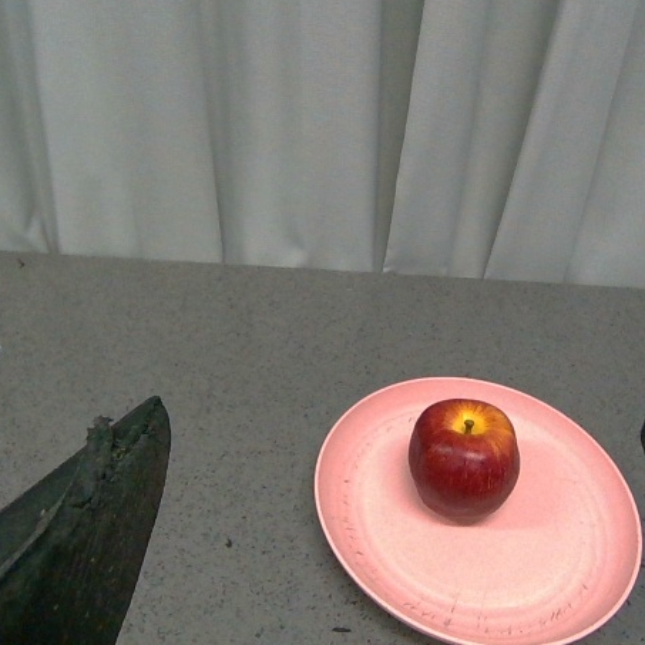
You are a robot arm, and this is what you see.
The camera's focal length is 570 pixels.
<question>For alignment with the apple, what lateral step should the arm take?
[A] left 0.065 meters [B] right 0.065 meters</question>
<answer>B</answer>
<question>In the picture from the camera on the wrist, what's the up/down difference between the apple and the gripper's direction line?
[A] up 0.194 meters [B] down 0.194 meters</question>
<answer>B</answer>
